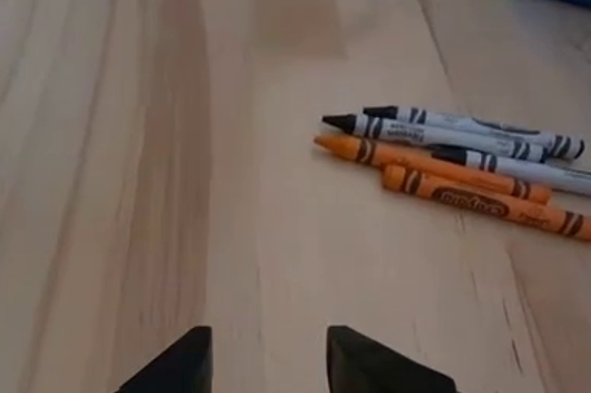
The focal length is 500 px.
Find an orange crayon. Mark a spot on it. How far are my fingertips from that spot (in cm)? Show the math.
Where the fingertips would meet: pixel (280, 352), depth ≈ 11.0 cm
Orange crayon: pixel (370, 152), depth ≈ 19.8 cm
Forward = object depth − fingertip depth = 19.8 − 11.0 = 8.8 cm
Right of the fingertips ≈ 4.4 cm
Down from the fingertips ≈ -6.4 cm
Total distance = √(forward² + right² + down²) = √(8.8² + 4.4² + (-6.4)²) = 11.7 cm
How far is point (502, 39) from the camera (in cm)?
25.9
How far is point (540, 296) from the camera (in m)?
0.175
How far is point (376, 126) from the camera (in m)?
0.206
